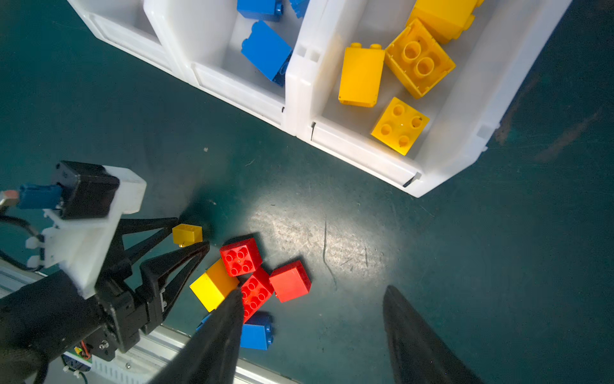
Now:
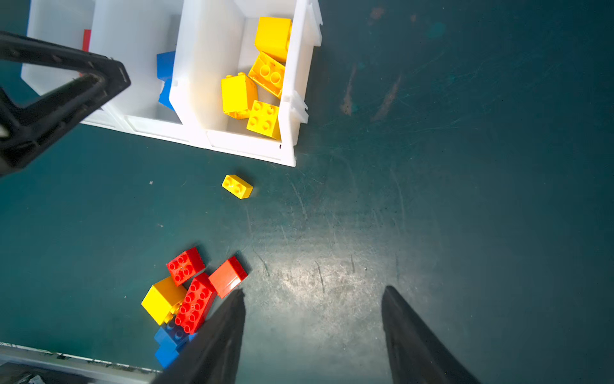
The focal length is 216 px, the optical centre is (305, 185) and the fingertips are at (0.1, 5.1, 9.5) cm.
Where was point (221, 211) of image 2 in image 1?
[293, 208]
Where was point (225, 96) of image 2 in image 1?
[346, 75]
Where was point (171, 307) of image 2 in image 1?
[223, 297]
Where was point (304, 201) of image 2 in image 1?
[403, 229]
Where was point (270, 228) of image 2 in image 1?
[351, 243]
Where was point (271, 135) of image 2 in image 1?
[405, 153]
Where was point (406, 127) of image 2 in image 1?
[574, 182]
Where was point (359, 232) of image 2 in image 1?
[460, 279]
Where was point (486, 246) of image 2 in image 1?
out of view
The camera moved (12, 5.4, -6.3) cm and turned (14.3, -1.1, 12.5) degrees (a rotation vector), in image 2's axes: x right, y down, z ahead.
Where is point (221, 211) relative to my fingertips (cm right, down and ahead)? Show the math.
In image 1: (293, 208)
Lens distortion: small
Corrected for the turn = (293, 208) rotated by (-14.3, 1.1, -12.5) degrees = (308, 267)
Disparity in x = 308 - 221 = 87 px
Pixels from centre = 308 - 305 = 3 px
Depth = (focal length * move right - pixels from centre * move ahead) / disparity = (216 * 12 - 3 * (-6.3)) / 87 = (2592 - (-18.9)) / 87 = 2610.9 / 87 = 30.0 cm
Right of the camera ≈ -11.7 cm
Down from the camera ≈ 3.3 cm
From the fingertips = (right, down, depth) - fingertips = (-11.7, 3.3, 30.0) - (0.1, 5.1, 9.5) = (-11.8, -1.8, 20.5) cm
Between the fingers? no
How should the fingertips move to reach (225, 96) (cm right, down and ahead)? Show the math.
In image 1: (346, 75)
Lens distortion: small
Corrected for the turn = (346, 75) rotated by (-14.3, 1.1, -12.5) degrees = (329, 130)
Disparity in x = 329 - 225 = 104 px
Pixels from centre = 329 - 305 = 24 px
Depth = (focal length * move right - pixels from centre * move ahead) / disparity = (216 * 12 - 24 * (-6.3)) / 104 = (2592 - (-151.2)) / 104 = 2743.2 / 104 = 26.4 cm
Right of the camera ≈ -9.8 cm
Down from the camera ≈ -10.2 cm
From the fingertips = (right, down, depth) - fingertips = (-9.8, -10.2, 26.4) - (0.1, 5.1, 9.5) = (-9.9, -15.3, 16.9) cm
Between the fingers? no
